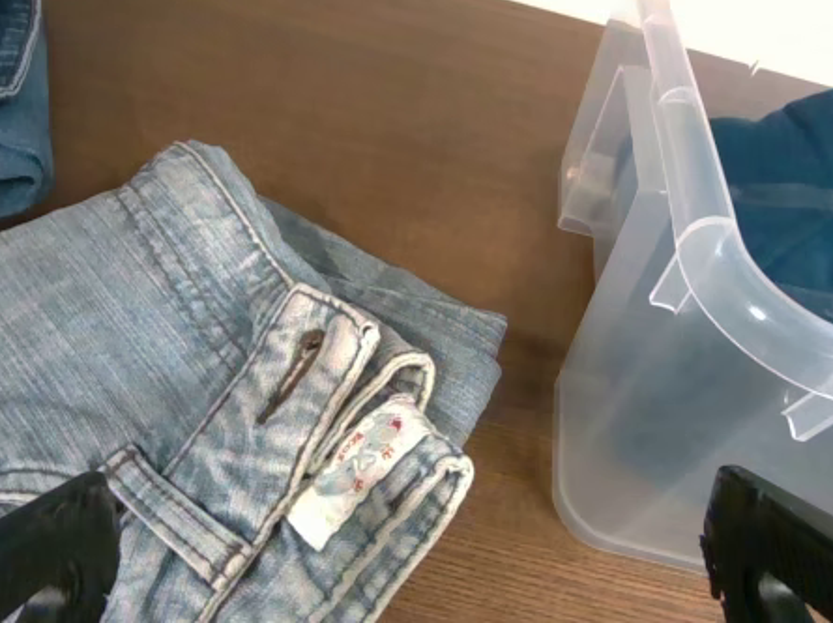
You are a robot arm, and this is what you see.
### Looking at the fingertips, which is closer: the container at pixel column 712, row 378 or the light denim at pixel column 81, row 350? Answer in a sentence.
It would be the container.

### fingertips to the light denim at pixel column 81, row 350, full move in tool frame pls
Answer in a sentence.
Go 10.5 cm left, 2.9 cm down and 9.1 cm forward.

